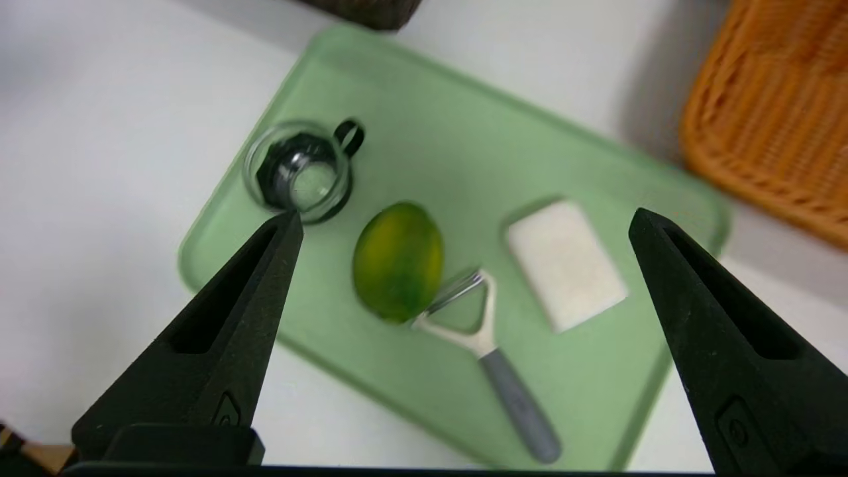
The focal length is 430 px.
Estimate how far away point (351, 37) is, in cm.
38.5
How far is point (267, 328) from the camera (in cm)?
9.6
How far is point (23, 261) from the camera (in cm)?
37.5
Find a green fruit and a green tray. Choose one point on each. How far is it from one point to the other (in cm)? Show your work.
Green fruit: at (399, 256), depth ≈ 28.6 cm
Green tray: at (469, 153), depth ≈ 36.0 cm
Offset in the image plane ≈ 9.9 cm
Depth offset = 36.0 - 28.6 = 7.4 cm
Total distance = √(offset in the image plane² + depth offset²) = √(9.9² + 7.4²) = 12.4 cm
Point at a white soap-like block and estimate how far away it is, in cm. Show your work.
Pixel: (570, 270)
Edge pixels: (538, 211), (593, 315)
Size in the image = √((593 - 538)² + (315 - 211)²) = 118 px
Actual size ≈ 8.4 cm
Distance from the camera = focal length · actual size / size in the image = 430 · 8.4 / 118 = 30.6 cm
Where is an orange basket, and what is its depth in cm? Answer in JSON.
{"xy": [764, 133], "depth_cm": 33.5}
